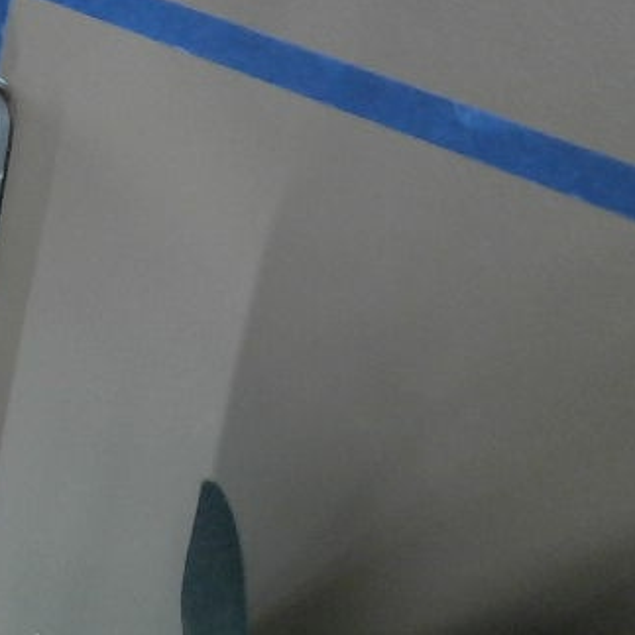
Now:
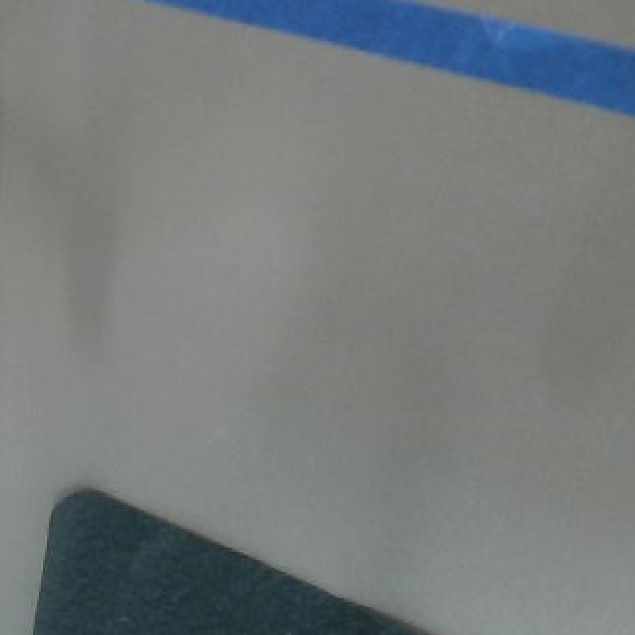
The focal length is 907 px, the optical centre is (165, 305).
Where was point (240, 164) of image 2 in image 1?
[252, 194]
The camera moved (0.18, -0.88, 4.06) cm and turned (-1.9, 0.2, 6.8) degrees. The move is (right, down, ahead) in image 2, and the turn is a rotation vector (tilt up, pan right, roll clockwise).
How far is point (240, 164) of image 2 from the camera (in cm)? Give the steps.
Match in image 1: (252, 194)
Lens distortion: small
Without the rotation = (252, 194) rotated by (1.9, -0.2, -6.8) degrees = (234, 154)
Disparity in y = 154 − 164 = -10 px
Pixels from centre = 154 − 305 = -151 px
Depth = (focal length × move down − pixels from centre × move ahead) / disparity = (907 × (-0.88) − (-151) × 4.06) / (-10) = (-798.16 − (-613.06)) / (-10) = -185.1 / (-10) = 18.5 cm
